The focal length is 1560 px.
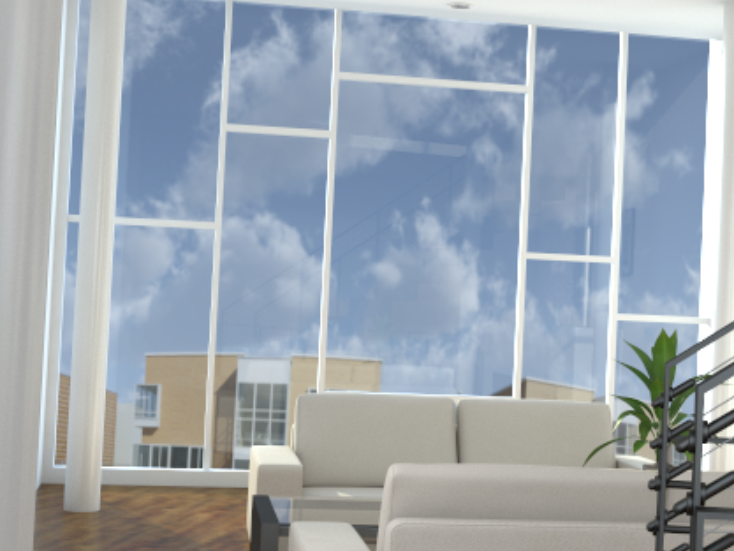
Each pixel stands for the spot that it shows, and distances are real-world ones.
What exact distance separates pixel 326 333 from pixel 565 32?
6.56 feet

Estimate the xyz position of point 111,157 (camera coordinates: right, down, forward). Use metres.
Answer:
(-1.08, -0.50, 6.72)

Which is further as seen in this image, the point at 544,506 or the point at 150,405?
the point at 150,405

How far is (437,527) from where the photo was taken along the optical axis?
338 centimetres

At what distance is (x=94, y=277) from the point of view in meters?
6.68

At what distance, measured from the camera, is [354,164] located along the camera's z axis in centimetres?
791

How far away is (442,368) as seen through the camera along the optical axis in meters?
7.95

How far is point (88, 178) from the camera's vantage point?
264 inches

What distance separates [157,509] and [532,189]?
2.58 meters

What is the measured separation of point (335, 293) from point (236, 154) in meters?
0.85

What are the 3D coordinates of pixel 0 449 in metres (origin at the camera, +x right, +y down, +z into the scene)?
(-0.60, 0.29, 2.63)

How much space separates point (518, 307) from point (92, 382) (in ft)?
7.70

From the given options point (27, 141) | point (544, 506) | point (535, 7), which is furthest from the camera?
point (535, 7)

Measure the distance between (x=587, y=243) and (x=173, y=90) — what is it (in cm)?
224

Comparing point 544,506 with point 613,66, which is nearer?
point 544,506

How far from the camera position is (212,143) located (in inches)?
308

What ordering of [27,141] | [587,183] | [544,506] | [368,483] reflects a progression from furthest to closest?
[587,183], [368,483], [544,506], [27,141]

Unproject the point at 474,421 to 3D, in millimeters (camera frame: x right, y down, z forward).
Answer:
(426, 577, 6157)

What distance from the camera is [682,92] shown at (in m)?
8.14

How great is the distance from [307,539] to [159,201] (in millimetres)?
4232

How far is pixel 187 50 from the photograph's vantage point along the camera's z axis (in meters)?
7.80

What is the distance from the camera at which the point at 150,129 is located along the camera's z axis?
7774 mm

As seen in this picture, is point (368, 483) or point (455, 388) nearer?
point (368, 483)
